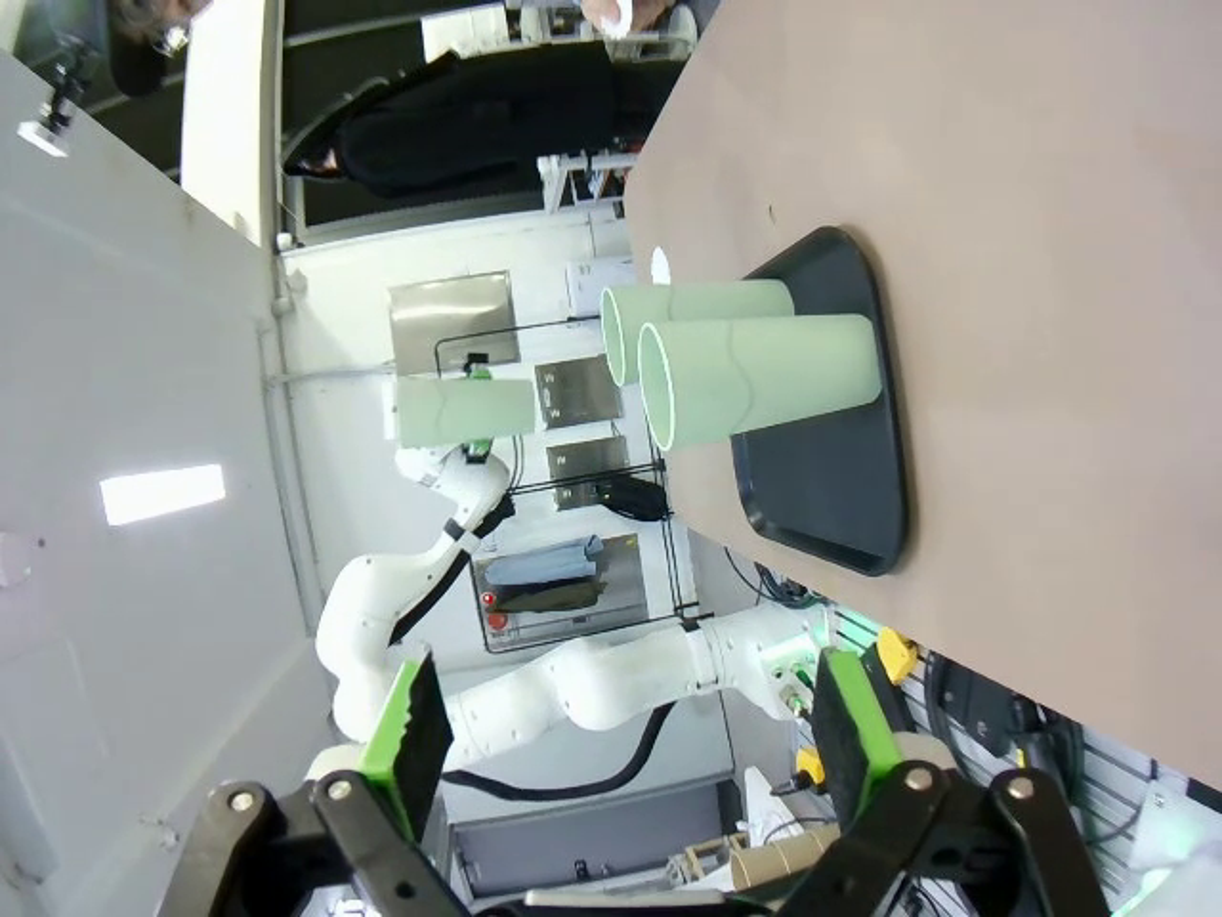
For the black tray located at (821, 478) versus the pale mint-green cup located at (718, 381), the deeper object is the black tray.
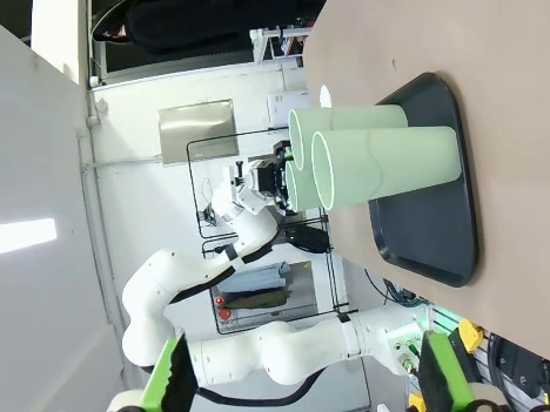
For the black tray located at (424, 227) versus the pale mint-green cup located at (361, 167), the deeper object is the black tray.
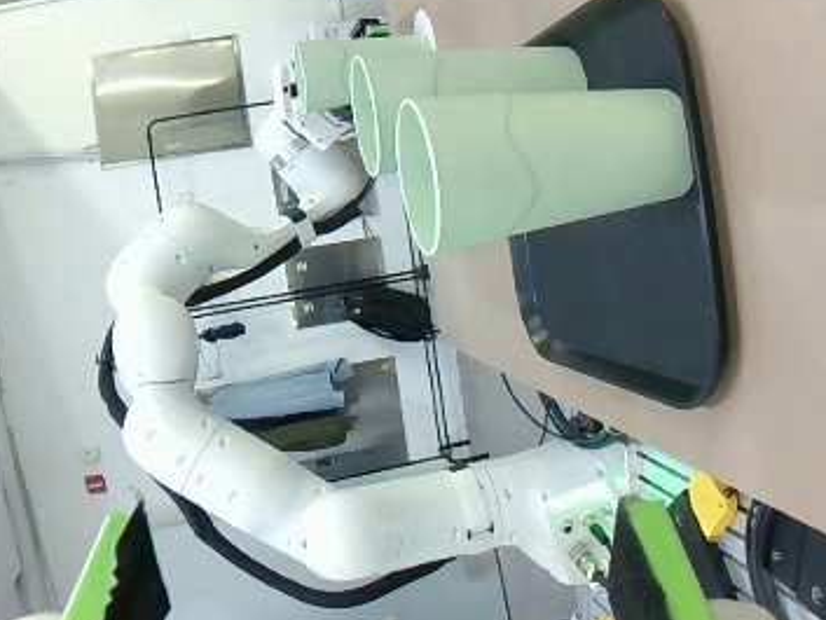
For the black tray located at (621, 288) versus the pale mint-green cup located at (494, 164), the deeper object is the black tray.
